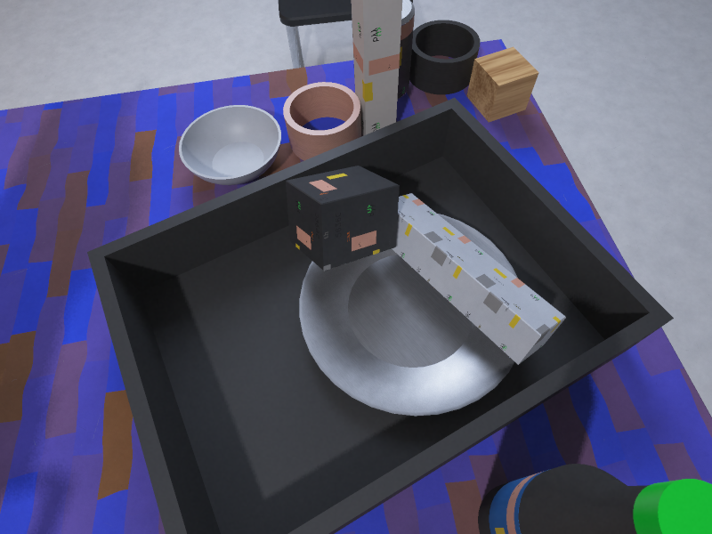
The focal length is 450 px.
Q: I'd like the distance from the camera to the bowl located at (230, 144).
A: Around 56.4 centimetres.
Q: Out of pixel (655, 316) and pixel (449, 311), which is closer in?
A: Pixel (655, 316).
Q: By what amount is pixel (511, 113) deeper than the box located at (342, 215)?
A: The gap is 20.4 centimetres.
